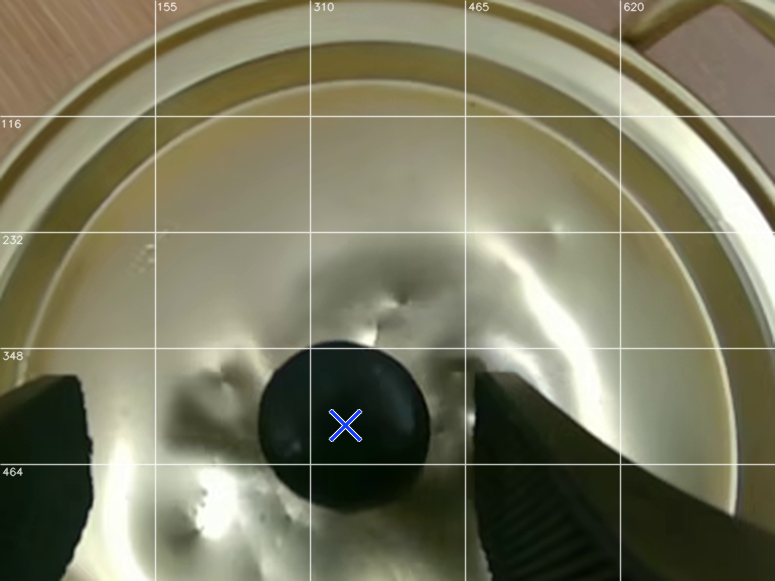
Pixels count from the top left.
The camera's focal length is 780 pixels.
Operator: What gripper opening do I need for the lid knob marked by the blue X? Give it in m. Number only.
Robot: 0.026
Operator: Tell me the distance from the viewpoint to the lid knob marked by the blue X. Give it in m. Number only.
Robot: 0.108
